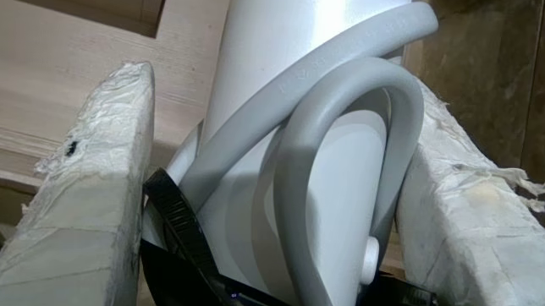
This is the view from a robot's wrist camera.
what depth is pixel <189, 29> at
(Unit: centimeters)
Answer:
57.2 cm
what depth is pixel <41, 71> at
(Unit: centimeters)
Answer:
53.6 cm
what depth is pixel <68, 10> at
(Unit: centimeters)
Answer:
53.5 cm
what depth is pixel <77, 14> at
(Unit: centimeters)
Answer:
54.0 cm
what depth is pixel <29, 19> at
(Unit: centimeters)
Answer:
53.3 cm
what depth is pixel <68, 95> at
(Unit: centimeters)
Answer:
54.2 cm
